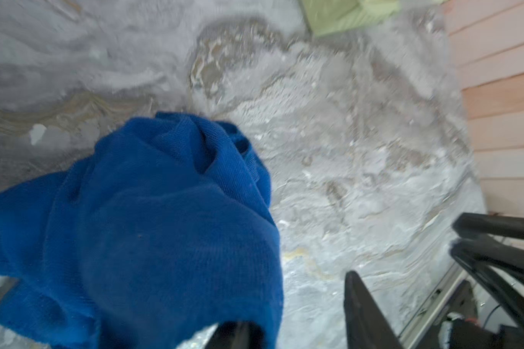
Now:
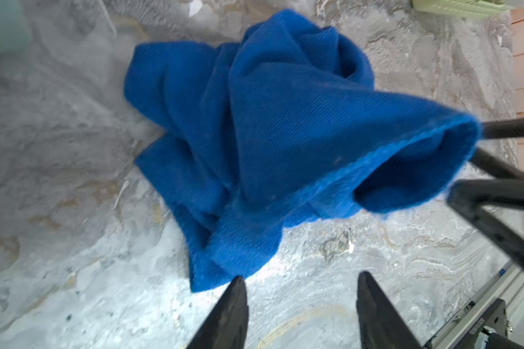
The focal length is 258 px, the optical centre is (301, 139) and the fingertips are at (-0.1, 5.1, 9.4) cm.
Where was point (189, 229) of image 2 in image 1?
out of view
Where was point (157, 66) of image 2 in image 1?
out of view
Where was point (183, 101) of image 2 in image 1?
[25, 249]
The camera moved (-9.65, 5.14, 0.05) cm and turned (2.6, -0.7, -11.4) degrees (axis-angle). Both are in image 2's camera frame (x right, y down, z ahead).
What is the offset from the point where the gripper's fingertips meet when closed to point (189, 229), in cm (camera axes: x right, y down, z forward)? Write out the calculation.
In image 1: out of view, so can't triangulate
Depth: about 15.2 cm
Right of the camera: about -6.7 cm
Down from the camera: about 4.9 cm
From the fingertips = (right, down, depth) - fingertips = (-6.7, 4.9, 15.2) - (-0.1, 5.1, 9.4) = (-6.6, -0.2, 5.8) cm
Is that point where the fingertips would close? no
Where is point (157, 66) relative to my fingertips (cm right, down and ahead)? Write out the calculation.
In image 1: out of view, so can't triangulate
Depth: about 13.7 cm
Right of the camera: about -7.7 cm
Down from the camera: about -3.6 cm
From the fingertips = (right, down, depth) - fingertips = (-7.7, -3.6, 13.7) - (-0.1, 5.1, 9.4) = (-7.6, -8.7, 4.3) cm
Is that point where the fingertips would close? no
